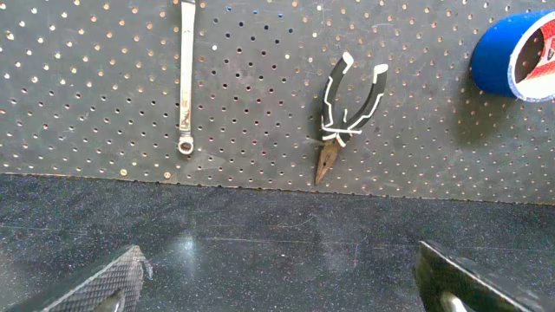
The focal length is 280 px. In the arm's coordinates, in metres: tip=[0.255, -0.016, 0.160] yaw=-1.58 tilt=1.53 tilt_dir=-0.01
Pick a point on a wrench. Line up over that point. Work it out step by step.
Wrench: at (186, 78)
Going straight down, the gripper lands: below the picture
Error right in the picture ≈ -0.106 m
Error up in the picture ≈ 0.227 m
Picture right, in the arm's axes = (cos(yaw), sin(yaw)) = (cos(-1.58), sin(-1.58)) = (-0.009, -1.000)
Picture up, in the arm's axes = (-sin(yaw), cos(yaw)) = (1.000, -0.009)
Move = error right × picture right + error up × picture up = -0.106 × (-0.009, -1.000) + 0.227 × (1.000, -0.009) = (0.228, 0.104) m
Goal = tip + move = (0.255, -0.016) + (0.228, 0.104) = (0.483, 0.088) m
Distance to move = √(0.228² + 0.104²) = 0.251 m
Lined up to begin with (within 0.02 m)? 0.251 ≥ 0.02, so no
